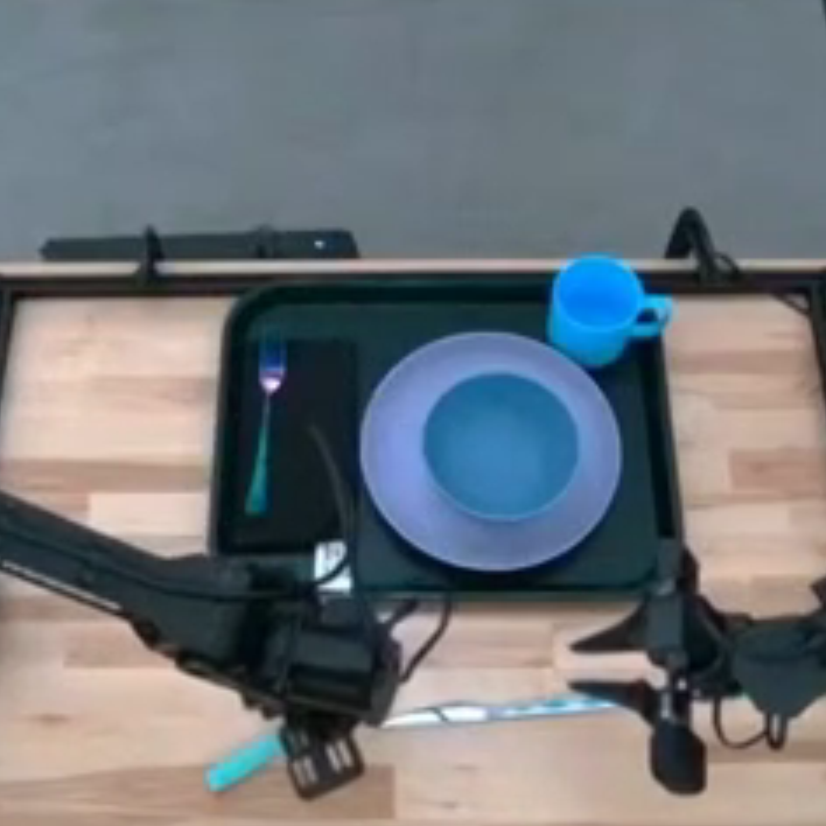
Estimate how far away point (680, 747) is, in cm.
78.6
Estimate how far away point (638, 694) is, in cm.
82.0
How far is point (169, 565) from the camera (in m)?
0.712
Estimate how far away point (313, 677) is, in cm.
75.7
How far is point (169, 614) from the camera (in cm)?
70.2
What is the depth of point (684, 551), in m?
0.855
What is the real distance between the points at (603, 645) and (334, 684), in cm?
23.9
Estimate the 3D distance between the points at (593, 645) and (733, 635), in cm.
11.6
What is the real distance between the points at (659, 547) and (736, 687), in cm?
11.9
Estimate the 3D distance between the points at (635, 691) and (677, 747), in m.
0.055
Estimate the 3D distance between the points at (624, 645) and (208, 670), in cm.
34.3
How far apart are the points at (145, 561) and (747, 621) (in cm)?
42.6
